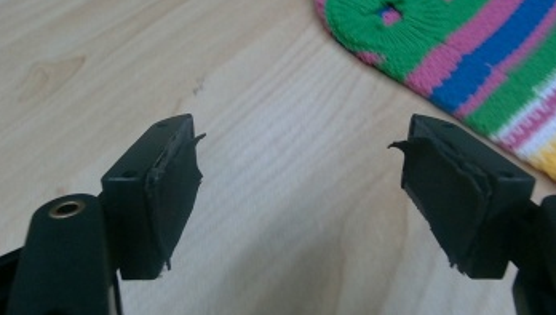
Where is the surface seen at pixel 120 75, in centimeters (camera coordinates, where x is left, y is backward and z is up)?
(8.2, -17.8, 4.3)

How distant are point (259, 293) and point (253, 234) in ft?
0.072

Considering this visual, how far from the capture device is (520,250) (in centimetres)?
7.2

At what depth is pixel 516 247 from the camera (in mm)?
72

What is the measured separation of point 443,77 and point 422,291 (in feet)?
0.324

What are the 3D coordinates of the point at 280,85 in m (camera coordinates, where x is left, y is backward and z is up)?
(-0.001, -0.173, 0.036)

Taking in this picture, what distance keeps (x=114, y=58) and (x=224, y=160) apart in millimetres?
90

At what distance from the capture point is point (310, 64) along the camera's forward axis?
179mm

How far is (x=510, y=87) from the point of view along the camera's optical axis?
162 mm

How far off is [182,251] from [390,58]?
0.434 feet

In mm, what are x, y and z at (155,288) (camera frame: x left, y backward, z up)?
(45, -130, -49)

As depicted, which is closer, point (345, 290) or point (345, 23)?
point (345, 290)

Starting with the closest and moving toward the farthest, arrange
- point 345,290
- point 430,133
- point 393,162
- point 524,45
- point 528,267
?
point 528,267 → point 430,133 → point 345,290 → point 393,162 → point 524,45

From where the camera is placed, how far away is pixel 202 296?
0.129m

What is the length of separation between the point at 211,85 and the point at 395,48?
95 mm

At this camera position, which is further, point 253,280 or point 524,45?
point 524,45

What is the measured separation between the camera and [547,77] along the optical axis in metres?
0.165

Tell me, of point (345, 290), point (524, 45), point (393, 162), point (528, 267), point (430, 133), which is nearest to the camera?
point (528, 267)

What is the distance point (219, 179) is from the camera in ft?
0.491

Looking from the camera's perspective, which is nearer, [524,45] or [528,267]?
[528,267]

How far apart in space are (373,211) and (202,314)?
7.6 cm

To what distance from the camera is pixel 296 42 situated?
0.187m

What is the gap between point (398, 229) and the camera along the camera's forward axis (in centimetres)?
13.9
